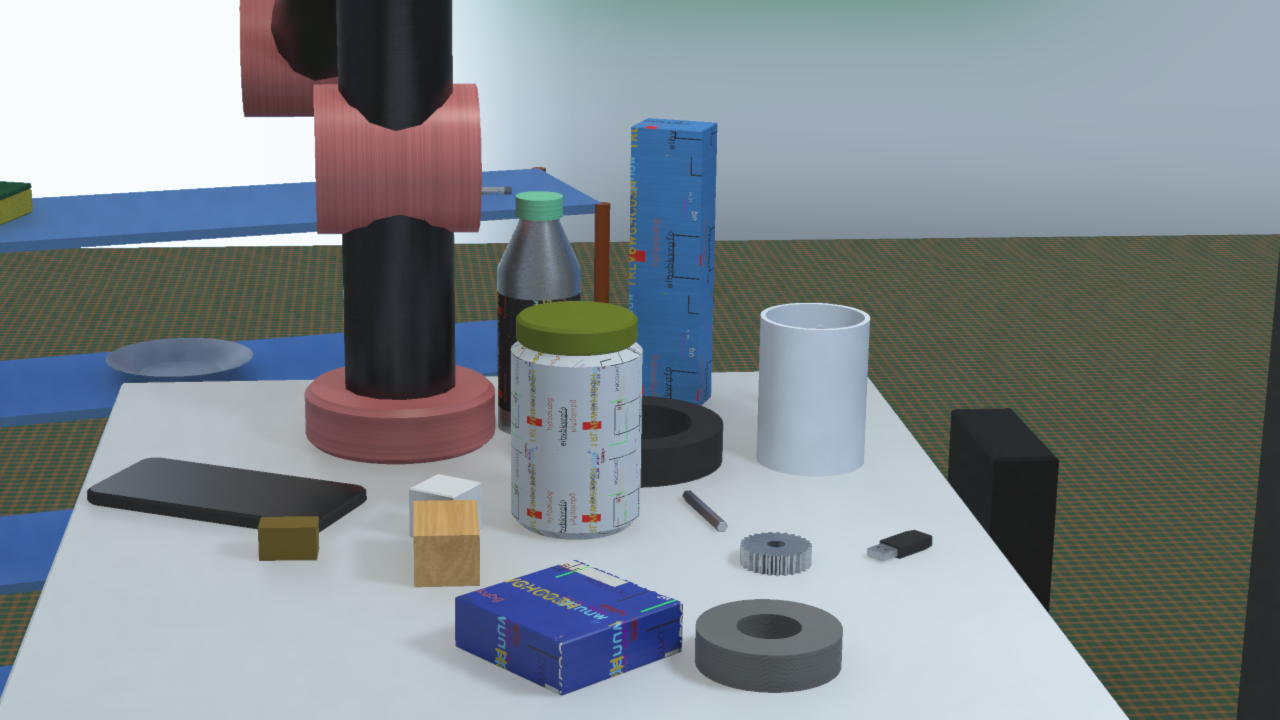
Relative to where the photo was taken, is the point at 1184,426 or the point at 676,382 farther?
the point at 1184,426

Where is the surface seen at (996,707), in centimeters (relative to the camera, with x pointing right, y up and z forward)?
(16.6, -16.2, 104.5)

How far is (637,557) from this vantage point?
1.229 metres

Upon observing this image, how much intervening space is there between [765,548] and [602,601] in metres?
0.148

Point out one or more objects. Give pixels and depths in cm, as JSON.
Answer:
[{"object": "block", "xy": [288, 538], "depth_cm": 121.4}, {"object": "mug", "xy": [812, 388], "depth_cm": 135.3}]

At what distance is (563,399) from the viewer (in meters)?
1.227

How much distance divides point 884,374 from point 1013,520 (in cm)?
172.4

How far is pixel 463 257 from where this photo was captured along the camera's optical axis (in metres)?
5.687

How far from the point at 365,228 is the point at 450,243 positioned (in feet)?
0.184

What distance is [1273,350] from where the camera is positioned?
64.53 inches

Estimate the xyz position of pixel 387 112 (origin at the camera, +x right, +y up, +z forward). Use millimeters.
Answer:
(-151, 148, 1338)

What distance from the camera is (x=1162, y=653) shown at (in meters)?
3.277

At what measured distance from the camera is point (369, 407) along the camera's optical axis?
54.11 inches

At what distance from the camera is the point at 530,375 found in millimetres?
1233

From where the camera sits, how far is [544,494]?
1.246m

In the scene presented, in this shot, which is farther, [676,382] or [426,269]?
[676,382]

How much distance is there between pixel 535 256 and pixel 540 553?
0.246m

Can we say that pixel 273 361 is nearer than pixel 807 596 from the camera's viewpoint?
No
